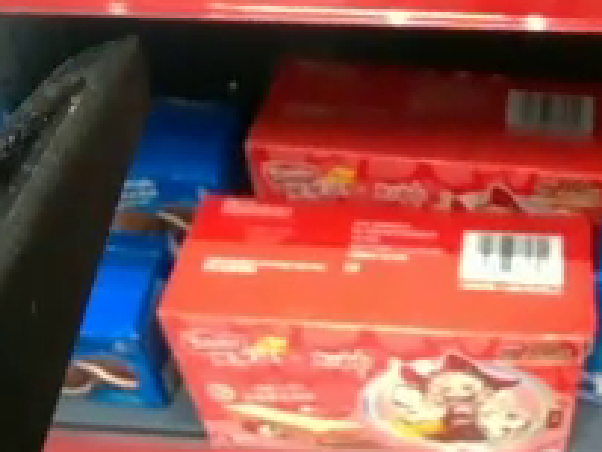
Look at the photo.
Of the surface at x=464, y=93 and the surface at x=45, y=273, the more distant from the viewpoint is the surface at x=464, y=93.
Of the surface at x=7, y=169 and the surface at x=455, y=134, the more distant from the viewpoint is the surface at x=455, y=134.
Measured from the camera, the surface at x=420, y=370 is 54.3 cm away.
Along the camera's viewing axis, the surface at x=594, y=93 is 59.9 cm out.
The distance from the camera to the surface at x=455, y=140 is 59.2 cm.
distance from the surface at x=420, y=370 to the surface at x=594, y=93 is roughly 21.2 cm
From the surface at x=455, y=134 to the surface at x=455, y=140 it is 0.4 cm.
